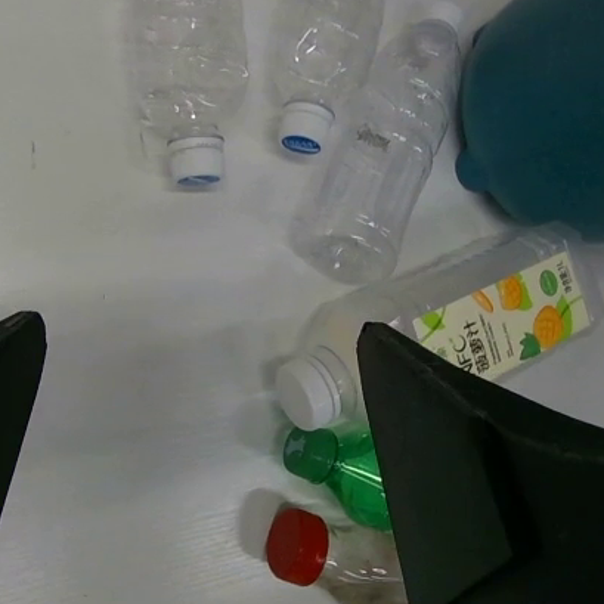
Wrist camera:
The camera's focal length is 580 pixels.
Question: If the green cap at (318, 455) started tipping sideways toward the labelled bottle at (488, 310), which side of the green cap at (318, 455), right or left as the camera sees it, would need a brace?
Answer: right

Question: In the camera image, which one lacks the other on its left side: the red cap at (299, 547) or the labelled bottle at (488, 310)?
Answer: the red cap

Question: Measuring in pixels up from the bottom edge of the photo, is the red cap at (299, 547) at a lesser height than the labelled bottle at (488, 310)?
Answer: yes

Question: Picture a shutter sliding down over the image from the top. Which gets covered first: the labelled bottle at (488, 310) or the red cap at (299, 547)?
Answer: the labelled bottle

